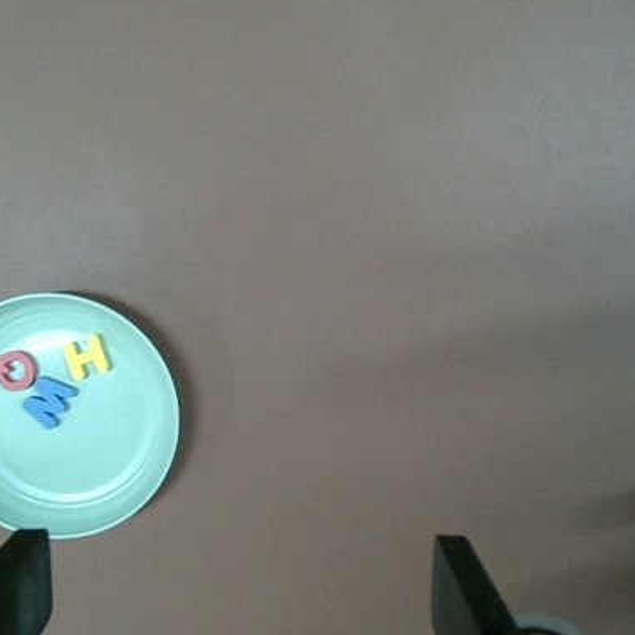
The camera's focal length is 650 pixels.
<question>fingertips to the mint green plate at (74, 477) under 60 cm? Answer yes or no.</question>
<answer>yes</answer>
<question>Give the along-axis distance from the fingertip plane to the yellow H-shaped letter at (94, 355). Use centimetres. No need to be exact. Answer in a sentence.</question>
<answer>To be level with the yellow H-shaped letter at (94, 355), the gripper must still advance 36 cm.</answer>
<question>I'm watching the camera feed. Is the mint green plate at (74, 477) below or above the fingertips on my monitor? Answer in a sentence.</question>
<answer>The mint green plate at (74, 477) appears above the fingertips in the shot.</answer>
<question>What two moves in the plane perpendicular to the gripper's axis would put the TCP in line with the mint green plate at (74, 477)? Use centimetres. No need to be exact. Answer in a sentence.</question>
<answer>The sideways and vertical offset from the gripper's axis to the mint green plate at (74, 477) is 16 cm left and 10 cm down.</answer>
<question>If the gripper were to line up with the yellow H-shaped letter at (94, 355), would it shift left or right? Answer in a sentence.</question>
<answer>To center on the yellow H-shaped letter at (94, 355), the arm must translate left.</answer>
